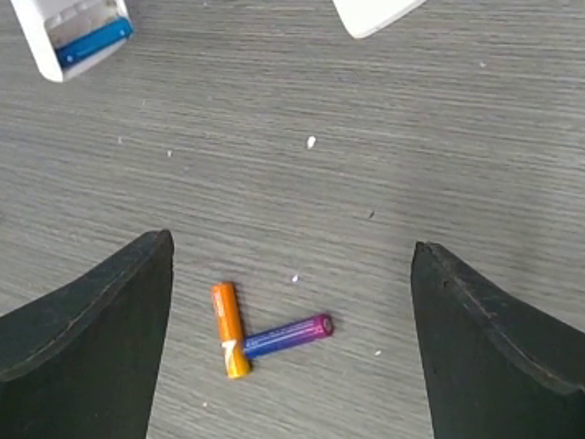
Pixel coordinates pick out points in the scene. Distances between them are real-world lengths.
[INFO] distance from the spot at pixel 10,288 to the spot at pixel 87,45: 15.9 centimeters
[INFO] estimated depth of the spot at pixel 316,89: 29.1 centimeters
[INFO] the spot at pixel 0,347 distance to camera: 8.4 centimeters
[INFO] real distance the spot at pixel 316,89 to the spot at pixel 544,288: 12.9 centimeters
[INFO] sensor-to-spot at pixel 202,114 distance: 32.0 centimeters
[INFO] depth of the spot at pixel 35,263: 37.0 centimeters
